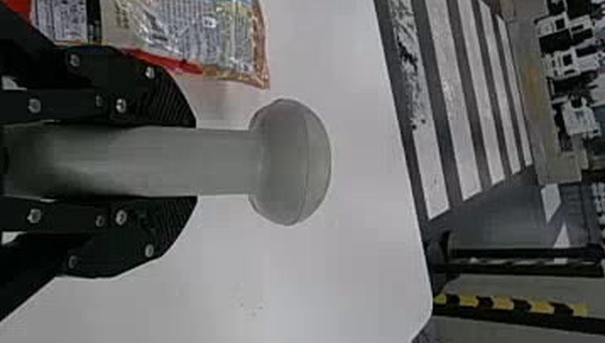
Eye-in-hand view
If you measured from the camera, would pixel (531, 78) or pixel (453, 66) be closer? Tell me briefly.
Pixel (453, 66), it seems.

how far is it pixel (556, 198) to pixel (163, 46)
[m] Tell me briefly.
Straight line: 8.12 m.

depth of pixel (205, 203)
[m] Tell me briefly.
0.34 m or so.

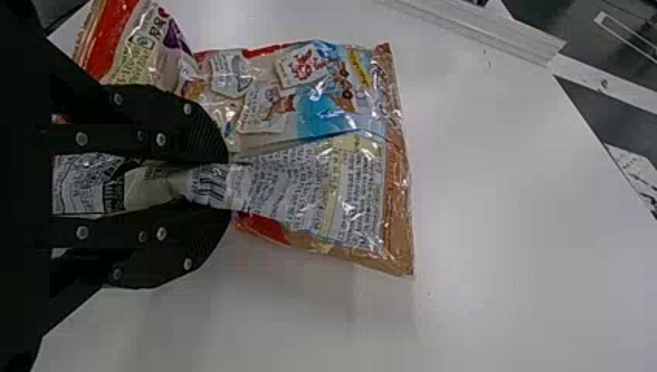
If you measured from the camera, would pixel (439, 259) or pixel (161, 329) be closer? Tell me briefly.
Pixel (161, 329), it seems.

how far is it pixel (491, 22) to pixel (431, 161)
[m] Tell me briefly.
Straight line: 0.36 m.

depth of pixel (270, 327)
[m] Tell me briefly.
0.17 m or so.

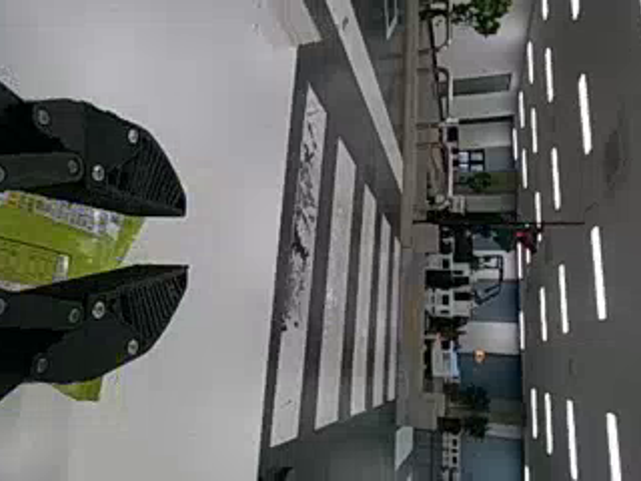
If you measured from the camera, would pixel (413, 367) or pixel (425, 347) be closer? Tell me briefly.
Pixel (413, 367), it seems.

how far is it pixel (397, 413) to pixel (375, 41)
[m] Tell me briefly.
Straight line: 4.89 m.

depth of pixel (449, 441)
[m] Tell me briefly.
13.01 m or so.

